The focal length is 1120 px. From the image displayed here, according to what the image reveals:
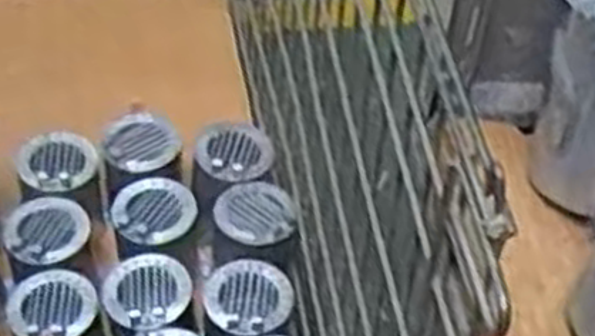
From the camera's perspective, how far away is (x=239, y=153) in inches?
47.47

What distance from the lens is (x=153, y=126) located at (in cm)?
122.5

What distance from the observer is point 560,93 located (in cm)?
59.2

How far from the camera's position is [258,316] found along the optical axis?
3.509 ft

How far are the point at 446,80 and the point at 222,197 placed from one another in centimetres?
55.1

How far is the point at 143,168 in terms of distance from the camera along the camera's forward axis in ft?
3.899

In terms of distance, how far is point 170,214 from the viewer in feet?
3.771

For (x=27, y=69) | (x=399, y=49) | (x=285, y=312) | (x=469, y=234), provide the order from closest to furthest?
1. (x=469, y=234)
2. (x=399, y=49)
3. (x=285, y=312)
4. (x=27, y=69)

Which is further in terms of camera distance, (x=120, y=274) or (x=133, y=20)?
(x=133, y=20)

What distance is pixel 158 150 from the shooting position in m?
1.211

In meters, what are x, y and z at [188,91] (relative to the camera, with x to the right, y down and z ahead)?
(-0.142, -0.099, 1.450)

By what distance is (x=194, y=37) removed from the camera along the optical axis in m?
1.455

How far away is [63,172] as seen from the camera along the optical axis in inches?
46.52

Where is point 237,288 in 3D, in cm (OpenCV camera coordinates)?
(-5.9, 11.8, 108.9)

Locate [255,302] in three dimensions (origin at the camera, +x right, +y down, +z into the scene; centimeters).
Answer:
(-4.1, 13.1, 108.2)

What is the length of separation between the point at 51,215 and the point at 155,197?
0.110m

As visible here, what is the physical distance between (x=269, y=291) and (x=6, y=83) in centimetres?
55.7

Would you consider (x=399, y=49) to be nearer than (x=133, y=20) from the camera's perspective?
Yes

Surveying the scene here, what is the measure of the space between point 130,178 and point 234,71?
328 millimetres

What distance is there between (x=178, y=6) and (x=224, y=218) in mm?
419

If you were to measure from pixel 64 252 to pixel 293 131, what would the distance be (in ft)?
0.880

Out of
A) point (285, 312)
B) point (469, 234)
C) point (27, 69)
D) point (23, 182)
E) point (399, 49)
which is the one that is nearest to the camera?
point (469, 234)

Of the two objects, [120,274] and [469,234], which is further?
[120,274]
